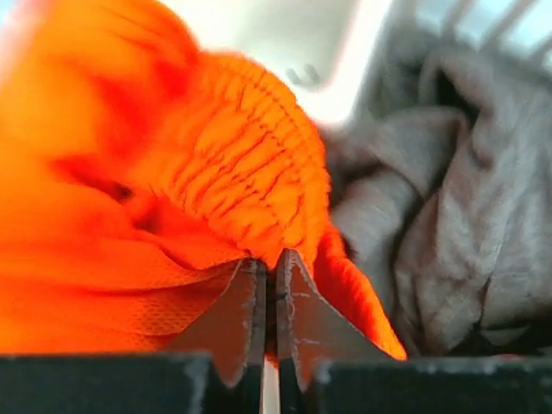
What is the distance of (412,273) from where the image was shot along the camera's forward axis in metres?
0.246

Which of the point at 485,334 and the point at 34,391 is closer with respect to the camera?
the point at 34,391

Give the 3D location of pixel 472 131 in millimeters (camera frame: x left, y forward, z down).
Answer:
(-82, 223, -32)

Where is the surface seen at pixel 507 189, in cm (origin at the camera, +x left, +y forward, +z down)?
(-9.0, 20.8, -0.7)

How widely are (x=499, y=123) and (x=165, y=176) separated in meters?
0.130

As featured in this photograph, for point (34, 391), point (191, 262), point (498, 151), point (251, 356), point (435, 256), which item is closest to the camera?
point (34, 391)

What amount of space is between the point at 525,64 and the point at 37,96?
194 millimetres

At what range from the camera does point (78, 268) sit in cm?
15.8

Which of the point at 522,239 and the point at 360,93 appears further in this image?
the point at 360,93

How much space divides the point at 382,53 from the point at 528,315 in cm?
13.5

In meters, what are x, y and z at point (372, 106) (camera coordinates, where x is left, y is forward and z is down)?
(-0.049, 0.269, -0.051)

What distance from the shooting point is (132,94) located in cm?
17.8

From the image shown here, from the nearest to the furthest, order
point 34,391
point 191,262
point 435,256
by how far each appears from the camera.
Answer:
point 34,391 → point 191,262 → point 435,256

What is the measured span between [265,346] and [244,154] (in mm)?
70

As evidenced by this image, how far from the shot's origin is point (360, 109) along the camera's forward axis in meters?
0.248

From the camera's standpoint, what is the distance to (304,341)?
0.274ft

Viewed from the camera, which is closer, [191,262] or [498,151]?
[191,262]

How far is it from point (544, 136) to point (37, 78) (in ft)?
0.620

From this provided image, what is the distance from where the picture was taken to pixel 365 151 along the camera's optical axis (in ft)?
0.783

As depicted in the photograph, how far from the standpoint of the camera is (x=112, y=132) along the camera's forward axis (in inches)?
6.98

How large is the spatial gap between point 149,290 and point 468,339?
0.159 m

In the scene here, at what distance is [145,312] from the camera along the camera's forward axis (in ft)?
0.487

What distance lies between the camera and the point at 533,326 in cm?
22.7
